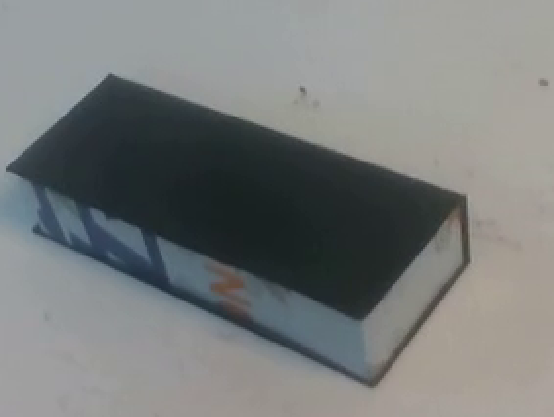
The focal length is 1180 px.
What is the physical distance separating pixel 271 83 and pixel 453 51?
8.3cm

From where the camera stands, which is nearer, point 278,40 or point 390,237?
point 390,237

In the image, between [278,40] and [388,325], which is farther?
[278,40]

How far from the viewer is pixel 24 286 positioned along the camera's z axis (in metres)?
0.48

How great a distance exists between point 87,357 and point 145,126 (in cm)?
9.7

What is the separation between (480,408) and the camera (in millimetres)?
402

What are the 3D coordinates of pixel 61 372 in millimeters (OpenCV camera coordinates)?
(-81, 62, 444)

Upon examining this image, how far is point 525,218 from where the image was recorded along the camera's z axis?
1.509 ft

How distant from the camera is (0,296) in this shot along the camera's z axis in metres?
0.48

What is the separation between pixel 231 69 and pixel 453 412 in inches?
8.64

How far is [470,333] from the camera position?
1.396ft

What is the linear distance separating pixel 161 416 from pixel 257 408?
0.04m

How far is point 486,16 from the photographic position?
21.77 inches

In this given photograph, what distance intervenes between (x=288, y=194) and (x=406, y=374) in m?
0.08

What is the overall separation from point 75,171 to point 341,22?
0.17 meters

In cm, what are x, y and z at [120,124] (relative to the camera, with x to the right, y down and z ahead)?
(-6.4, -3.4, 48.2)

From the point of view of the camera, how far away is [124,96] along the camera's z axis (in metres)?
0.49

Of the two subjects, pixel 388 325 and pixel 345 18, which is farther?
pixel 345 18

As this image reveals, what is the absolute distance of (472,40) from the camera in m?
0.54

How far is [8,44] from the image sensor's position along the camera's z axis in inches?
23.82

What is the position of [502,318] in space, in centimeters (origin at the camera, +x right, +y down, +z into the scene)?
(8.1, 3.9, 42.8)
